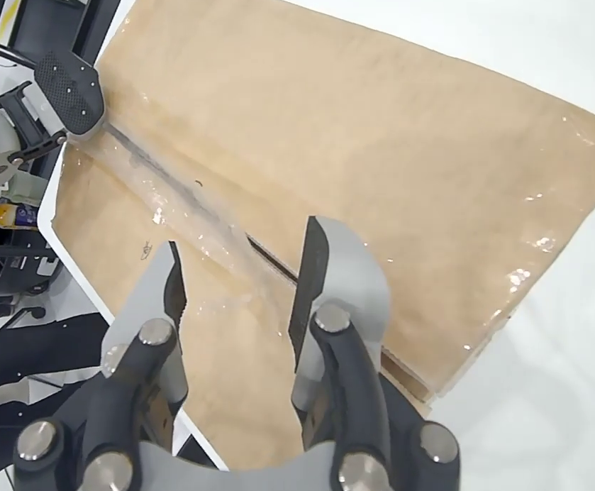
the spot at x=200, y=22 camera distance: 22.5 centimeters
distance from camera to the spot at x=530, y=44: 27.4 centimeters
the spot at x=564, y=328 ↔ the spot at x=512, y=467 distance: 11.1 centimeters
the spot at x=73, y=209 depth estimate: 27.8 centimeters
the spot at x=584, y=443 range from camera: 25.2 centimeters
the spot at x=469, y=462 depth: 28.3 centimeters
